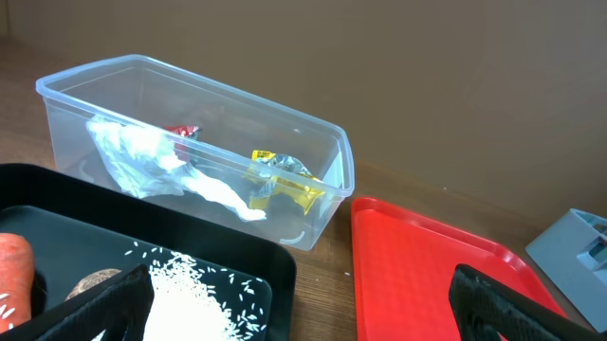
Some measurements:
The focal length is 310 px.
In gripper-forward terms, how far away is the red tray seen at (410,249) from the tips?
26.4 cm.
Compute the lateral displacement of the red tray seen at (410,249) from the center of the fingertips.
14.7 cm right.
